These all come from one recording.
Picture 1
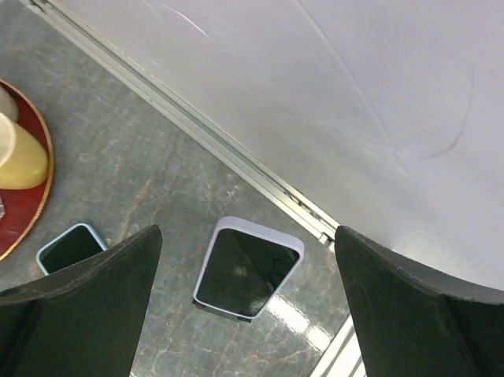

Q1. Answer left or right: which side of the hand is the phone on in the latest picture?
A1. left

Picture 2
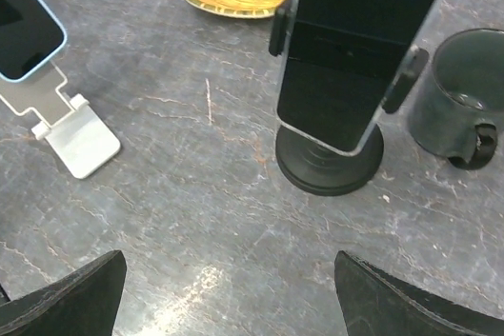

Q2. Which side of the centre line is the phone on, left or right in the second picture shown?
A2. right

